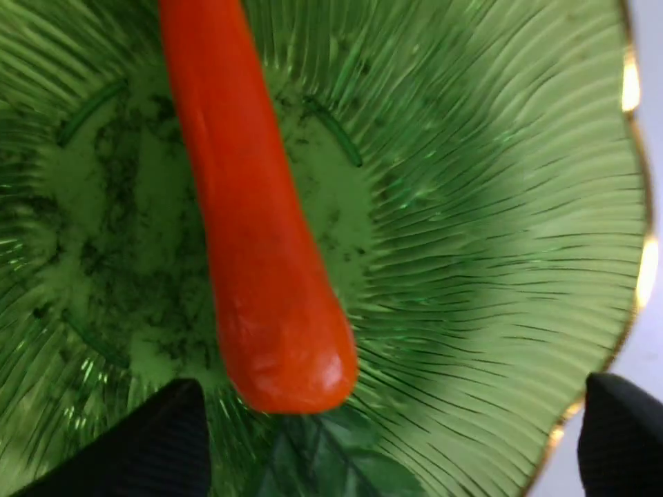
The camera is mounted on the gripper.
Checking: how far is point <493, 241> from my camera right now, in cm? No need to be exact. In this image, the depth of point <493, 241> is roughly 18 cm.
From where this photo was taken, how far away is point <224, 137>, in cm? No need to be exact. Point <224, 137> is at a depth of 15 cm.
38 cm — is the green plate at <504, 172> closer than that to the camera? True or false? true
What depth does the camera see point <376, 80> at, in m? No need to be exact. The distance from the camera to point <376, 80> is 0.17 m.
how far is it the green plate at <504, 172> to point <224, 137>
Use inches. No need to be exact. The direct distance between the green plate at <504, 172> and point <224, 137> works out to 3 in.
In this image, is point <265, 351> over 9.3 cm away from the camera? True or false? true
